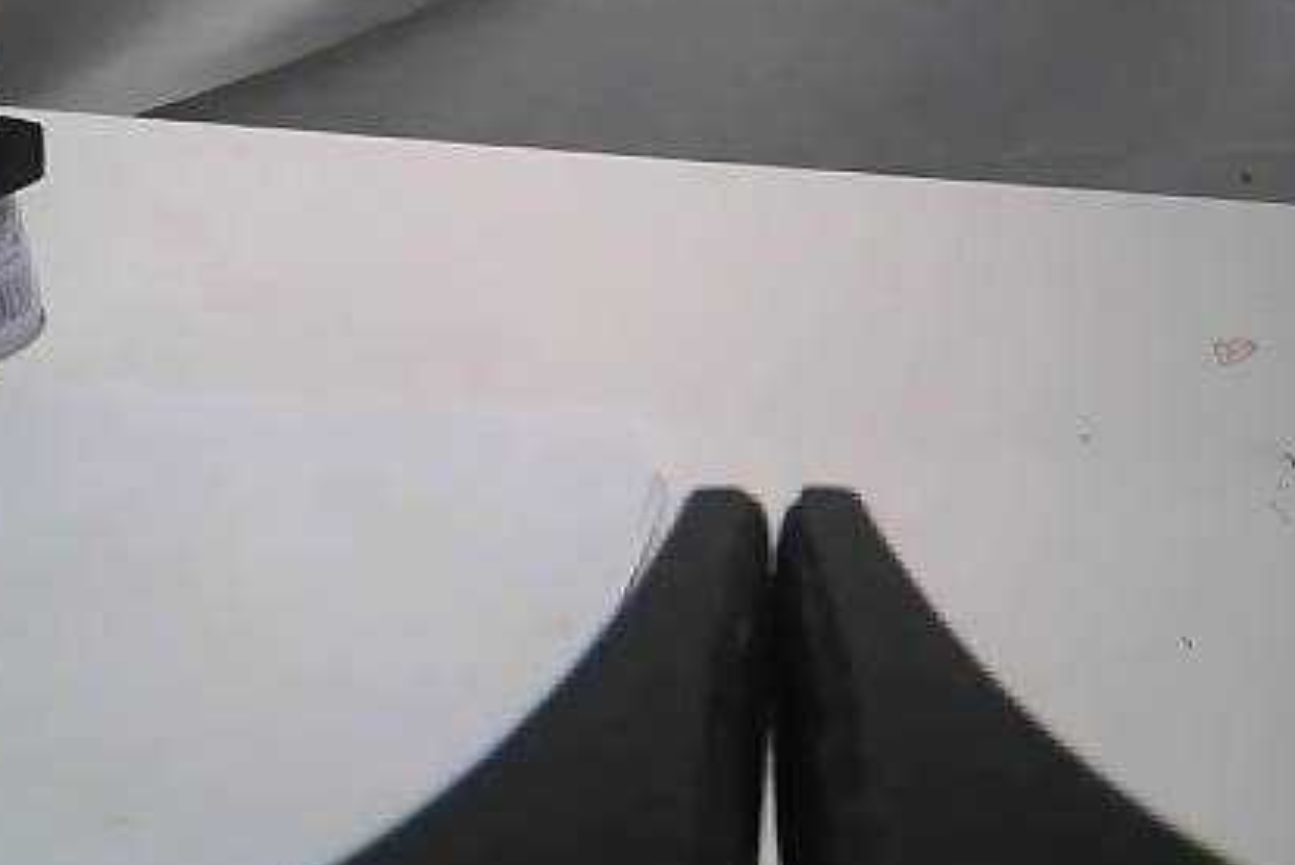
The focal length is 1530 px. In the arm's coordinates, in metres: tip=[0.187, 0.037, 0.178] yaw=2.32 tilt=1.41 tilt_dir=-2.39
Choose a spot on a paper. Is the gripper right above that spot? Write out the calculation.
Paper: at (160, 654)
Where the gripper would land: below the picture
Error right in the picture: about -0.158 m
Error up in the picture: about 0.219 m
Picture right, in the arm's axes = (cos(yaw), sin(yaw)) = (cos(2.32), sin(2.32)) = (-0.681, 0.732)
Picture up, in the arm's axes = (-sin(yaw), cos(yaw)) = (-0.732, -0.681)
Move = error right * picture right + error up * picture up = -0.158 * (-0.681, 0.732) + 0.219 * (-0.732, -0.681) = (-0.053, -0.265) m
Goal = tip + move = (0.187, 0.037) + (-0.053, -0.265) = (0.134, -0.228) m
Distance to move = sqrt((-0.053)^2 + (-0.265)^2) = 0.270 m
Lined up (within 0.02 m)? 0.270 >= 0.02, so no
